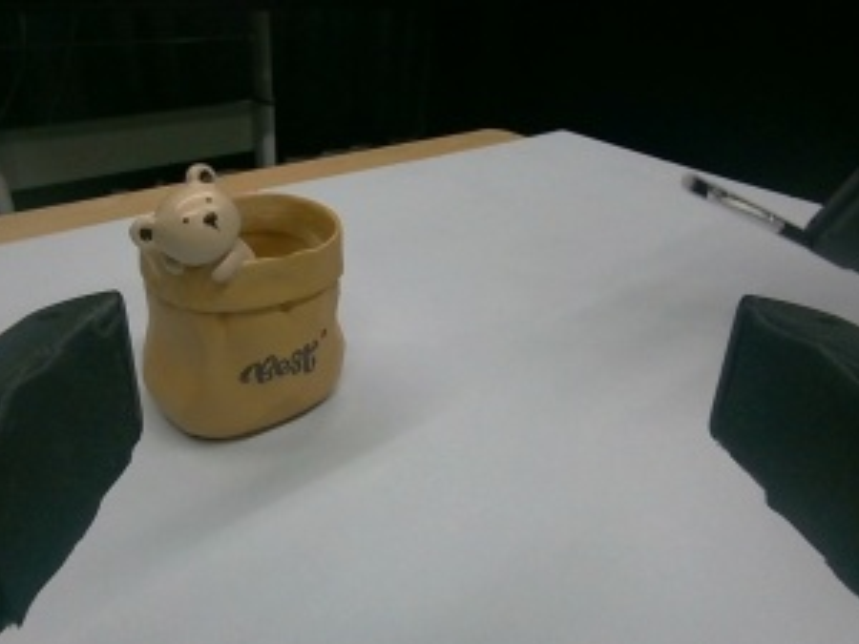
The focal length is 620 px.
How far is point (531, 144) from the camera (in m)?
0.668
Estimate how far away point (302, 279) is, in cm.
23.1
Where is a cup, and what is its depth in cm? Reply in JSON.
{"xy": [244, 330], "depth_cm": 22.8}
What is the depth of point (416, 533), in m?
0.219
